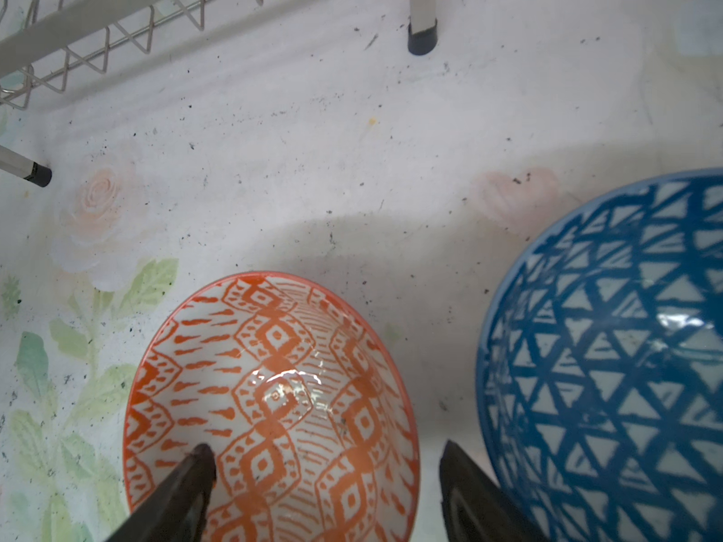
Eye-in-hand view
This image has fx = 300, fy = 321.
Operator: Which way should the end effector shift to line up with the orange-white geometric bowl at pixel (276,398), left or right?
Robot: Left, I think.
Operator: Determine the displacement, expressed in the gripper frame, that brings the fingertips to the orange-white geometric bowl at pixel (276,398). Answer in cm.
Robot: Measured from the fingertips in the gripper frame, the orange-white geometric bowl at pixel (276,398) lies 2.3 centimetres to the left, 2.6 centimetres down and 4.9 centimetres forward.
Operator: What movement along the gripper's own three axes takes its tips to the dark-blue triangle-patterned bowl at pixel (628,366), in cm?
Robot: Looks like 11.7 centimetres to the right, 1.0 centimetres up and 2.8 centimetres forward.
